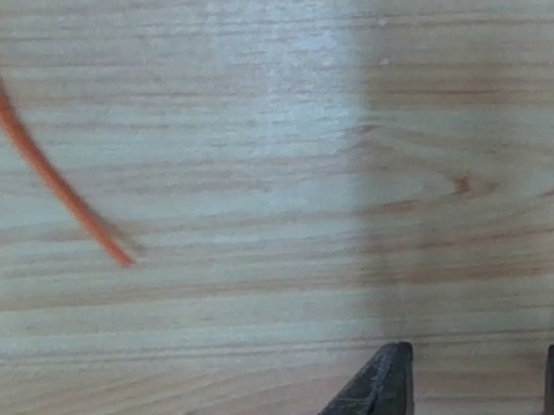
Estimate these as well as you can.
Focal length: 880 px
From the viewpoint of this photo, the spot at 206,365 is 161 mm away.
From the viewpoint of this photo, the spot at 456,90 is 135 mm away.
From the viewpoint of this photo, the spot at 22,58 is 148 mm away.
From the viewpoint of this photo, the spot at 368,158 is 142 mm away.
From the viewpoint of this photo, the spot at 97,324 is 162 mm away.
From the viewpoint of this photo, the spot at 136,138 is 149 mm away.
